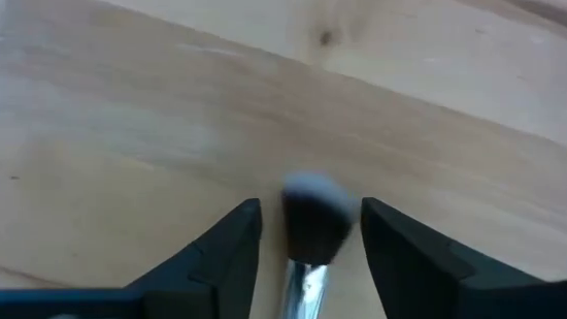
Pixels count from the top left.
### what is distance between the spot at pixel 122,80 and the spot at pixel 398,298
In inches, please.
4.0

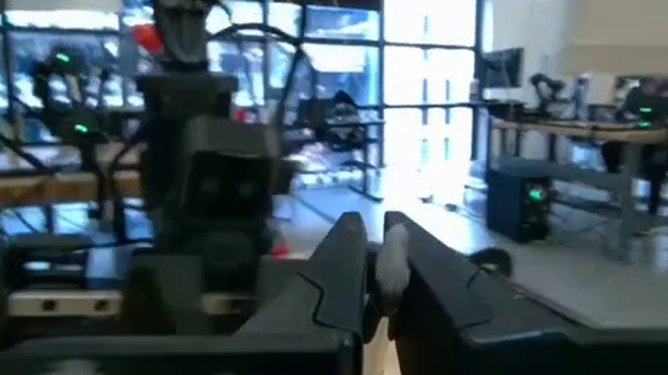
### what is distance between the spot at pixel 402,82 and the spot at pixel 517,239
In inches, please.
92.3

